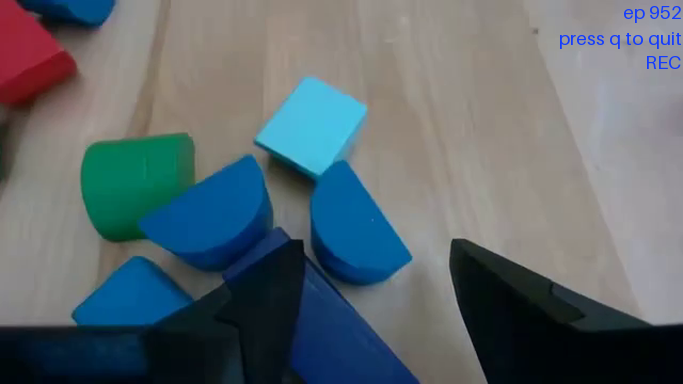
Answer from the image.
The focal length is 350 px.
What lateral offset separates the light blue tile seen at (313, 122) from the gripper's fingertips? left: 2.2 centimetres
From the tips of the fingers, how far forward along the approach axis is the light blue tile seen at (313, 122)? 3.7 centimetres
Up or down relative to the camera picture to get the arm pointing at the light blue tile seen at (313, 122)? up
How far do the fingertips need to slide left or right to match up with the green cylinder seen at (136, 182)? left: 8.1 centimetres
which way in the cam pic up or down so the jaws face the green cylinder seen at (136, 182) up
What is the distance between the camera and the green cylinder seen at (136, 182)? 11.6 centimetres
